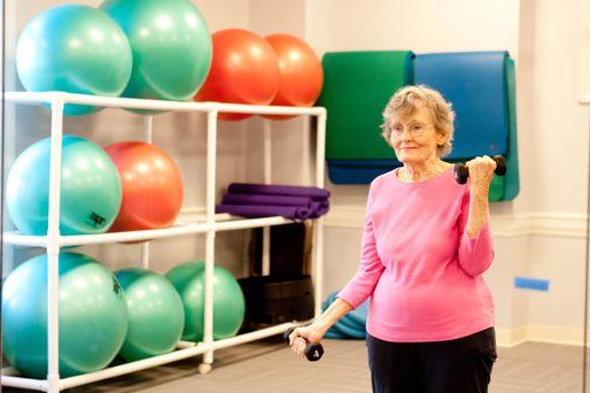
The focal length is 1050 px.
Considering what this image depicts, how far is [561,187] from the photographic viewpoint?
4321 mm

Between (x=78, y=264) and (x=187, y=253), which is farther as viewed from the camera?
(x=187, y=253)

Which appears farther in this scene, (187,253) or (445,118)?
(187,253)

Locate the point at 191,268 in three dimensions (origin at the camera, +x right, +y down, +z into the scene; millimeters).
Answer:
(-449, 310, 4523)

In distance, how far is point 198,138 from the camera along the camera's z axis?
500 cm

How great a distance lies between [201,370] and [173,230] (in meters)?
0.62

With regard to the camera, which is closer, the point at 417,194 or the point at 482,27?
the point at 417,194

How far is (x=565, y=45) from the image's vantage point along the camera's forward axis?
4.16 meters

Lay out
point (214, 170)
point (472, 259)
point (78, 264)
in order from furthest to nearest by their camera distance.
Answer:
point (214, 170) > point (78, 264) > point (472, 259)

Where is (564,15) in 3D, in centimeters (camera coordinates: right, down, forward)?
(108, -73, 420)

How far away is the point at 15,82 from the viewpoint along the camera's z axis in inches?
154

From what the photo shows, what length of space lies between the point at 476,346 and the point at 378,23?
9.59 feet

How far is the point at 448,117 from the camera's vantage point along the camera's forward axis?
226 centimetres

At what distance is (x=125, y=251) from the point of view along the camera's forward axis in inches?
180

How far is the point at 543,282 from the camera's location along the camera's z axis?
14.3ft

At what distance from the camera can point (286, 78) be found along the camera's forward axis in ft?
15.8

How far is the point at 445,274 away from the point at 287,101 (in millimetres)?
2797

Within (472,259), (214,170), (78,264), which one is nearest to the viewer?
(472,259)

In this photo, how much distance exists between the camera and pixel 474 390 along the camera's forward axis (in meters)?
2.16

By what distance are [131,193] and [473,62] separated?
171 centimetres

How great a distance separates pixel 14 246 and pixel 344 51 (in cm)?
198

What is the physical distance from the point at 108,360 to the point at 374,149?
1.66 m

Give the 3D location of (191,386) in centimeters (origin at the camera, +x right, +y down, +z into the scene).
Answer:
(-41, 75, 413)
